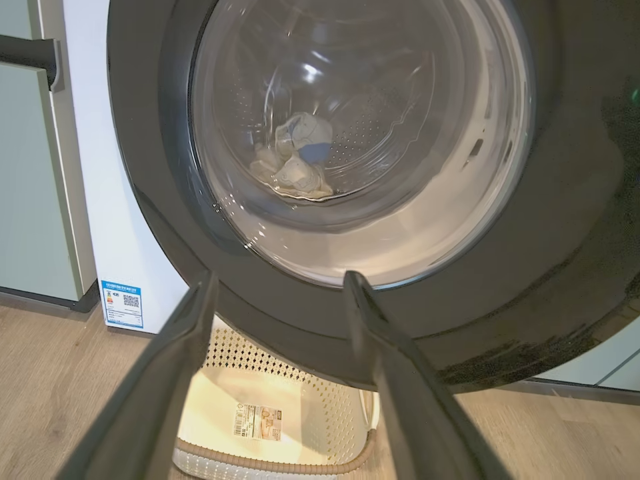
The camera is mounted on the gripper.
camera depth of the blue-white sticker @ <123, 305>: 54.2 cm
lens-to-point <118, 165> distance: 38.9 cm
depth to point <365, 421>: 45.1 cm
